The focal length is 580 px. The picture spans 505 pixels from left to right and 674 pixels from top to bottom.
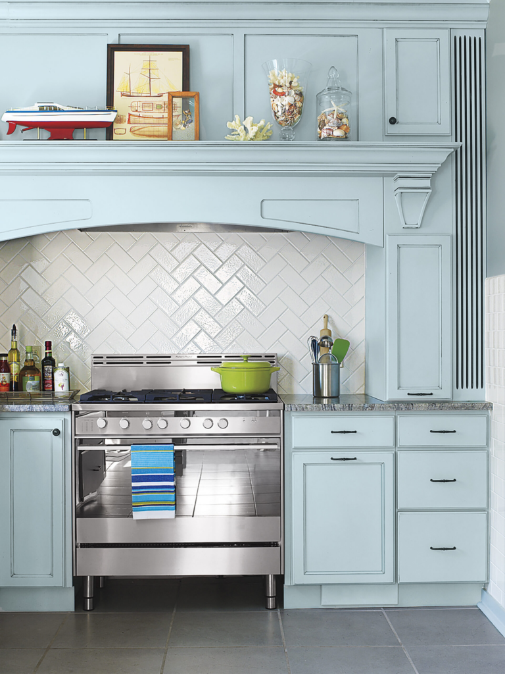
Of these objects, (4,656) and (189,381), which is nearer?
(4,656)

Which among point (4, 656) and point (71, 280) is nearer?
point (4, 656)

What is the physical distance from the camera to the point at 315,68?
9.51ft

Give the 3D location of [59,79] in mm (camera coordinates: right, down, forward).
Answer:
(-953, -1268, 2873)

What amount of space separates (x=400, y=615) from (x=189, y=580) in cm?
111

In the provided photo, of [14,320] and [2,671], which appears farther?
[14,320]

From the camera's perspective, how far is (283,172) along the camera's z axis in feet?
9.00

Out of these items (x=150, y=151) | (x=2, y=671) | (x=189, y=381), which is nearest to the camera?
(x=2, y=671)

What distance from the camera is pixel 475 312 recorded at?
288 centimetres

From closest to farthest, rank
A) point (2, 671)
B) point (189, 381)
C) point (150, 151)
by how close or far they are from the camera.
1. point (2, 671)
2. point (150, 151)
3. point (189, 381)

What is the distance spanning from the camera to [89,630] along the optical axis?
101 inches

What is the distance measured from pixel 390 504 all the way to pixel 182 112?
2113 mm

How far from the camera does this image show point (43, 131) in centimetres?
288

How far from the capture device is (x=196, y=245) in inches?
129

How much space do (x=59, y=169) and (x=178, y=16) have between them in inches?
38.1

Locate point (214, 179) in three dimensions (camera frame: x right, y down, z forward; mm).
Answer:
(-180, -751, 2775)

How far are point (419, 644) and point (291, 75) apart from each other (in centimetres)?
260

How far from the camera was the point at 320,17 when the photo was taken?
287 centimetres

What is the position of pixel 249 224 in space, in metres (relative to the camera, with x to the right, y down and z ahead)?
(-0.01, -0.54, 2.79)

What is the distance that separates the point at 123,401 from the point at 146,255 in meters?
0.92

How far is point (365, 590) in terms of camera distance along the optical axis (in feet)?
9.09

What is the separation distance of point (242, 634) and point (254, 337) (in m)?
1.49

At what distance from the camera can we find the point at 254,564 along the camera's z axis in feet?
8.91
